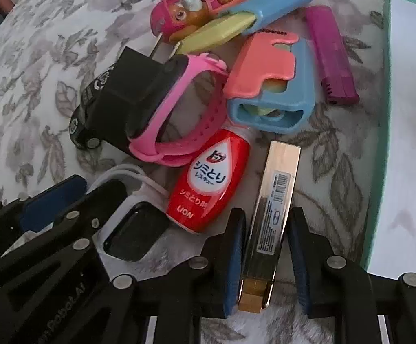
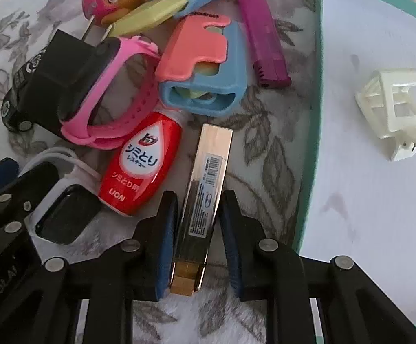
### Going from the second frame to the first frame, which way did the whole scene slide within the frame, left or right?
Right

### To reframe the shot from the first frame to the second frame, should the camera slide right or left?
Right

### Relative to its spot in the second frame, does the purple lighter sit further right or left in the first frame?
Right

